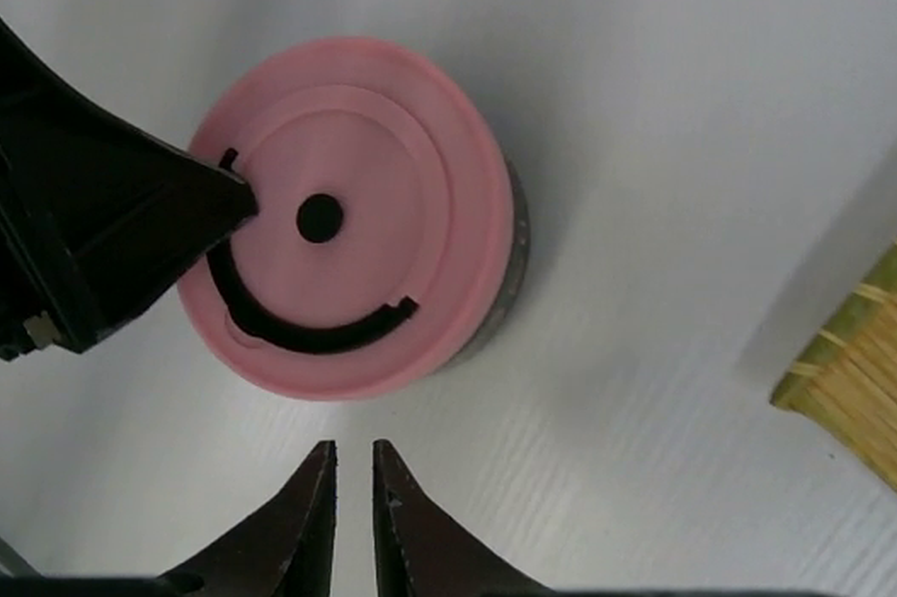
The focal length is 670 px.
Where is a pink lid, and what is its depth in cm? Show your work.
Location: (370, 262)
Edges: (335, 398), (362, 40)
Span in pixels = √((362 - 335)² + (398 - 40)²) = 359 px
Physical span ≈ 11.6 cm
Depth = focal length × physical span / span in pixels = 670 × 11.6 / 359 = 21.6 cm
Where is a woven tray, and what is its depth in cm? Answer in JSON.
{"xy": [850, 381], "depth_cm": 20.2}
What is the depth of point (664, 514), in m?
0.251
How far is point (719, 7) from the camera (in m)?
0.236
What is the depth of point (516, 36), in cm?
26.6
